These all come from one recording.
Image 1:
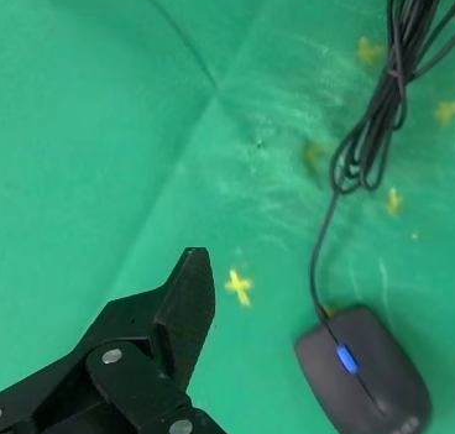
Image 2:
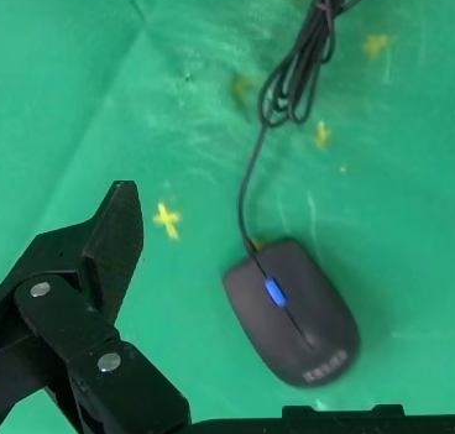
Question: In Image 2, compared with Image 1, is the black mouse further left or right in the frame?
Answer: left

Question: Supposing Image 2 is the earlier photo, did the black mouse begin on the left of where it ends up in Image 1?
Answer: yes

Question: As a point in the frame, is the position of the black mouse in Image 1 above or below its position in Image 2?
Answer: below

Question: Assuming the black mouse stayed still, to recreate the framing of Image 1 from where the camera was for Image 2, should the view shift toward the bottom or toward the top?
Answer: toward the top

